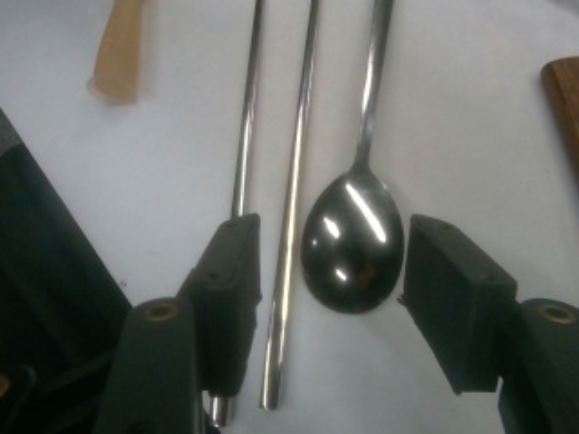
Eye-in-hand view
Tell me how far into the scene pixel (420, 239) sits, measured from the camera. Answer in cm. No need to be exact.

9 centimeters from the camera.

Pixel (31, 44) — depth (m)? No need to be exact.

Pixel (31, 44) sits about 0.22 meters away.

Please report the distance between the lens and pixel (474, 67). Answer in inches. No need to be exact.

7 inches, roughly.

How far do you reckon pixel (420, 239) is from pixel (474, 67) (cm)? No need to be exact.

My estimate is 11 centimeters.

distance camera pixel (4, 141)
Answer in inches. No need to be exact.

Close to 40 inches.

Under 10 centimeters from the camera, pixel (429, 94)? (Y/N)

N

